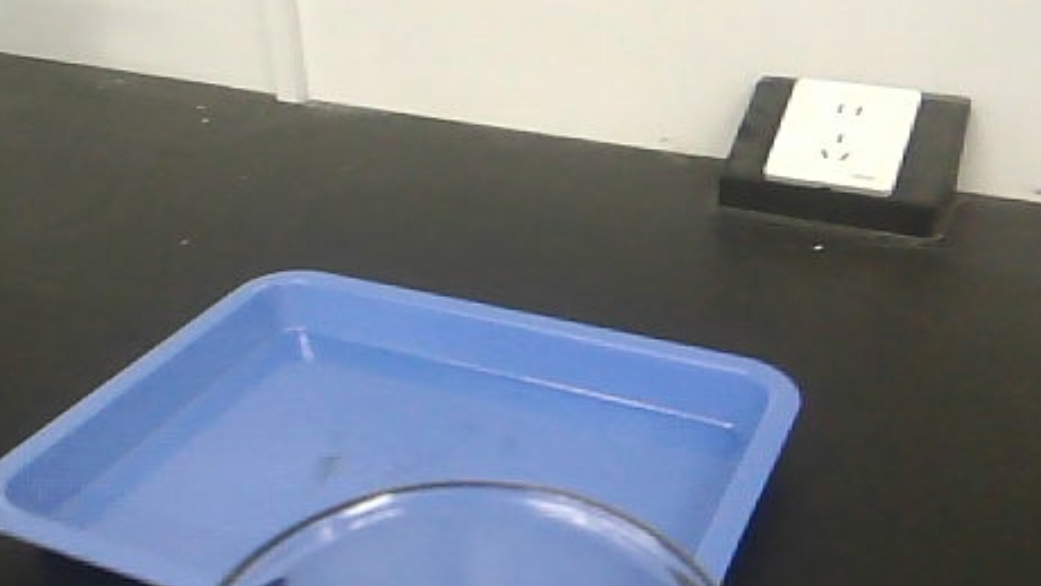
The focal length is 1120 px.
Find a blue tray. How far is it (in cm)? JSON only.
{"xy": [315, 392], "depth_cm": 61.5}
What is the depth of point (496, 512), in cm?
12.3
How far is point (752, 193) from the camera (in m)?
0.79
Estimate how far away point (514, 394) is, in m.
0.60
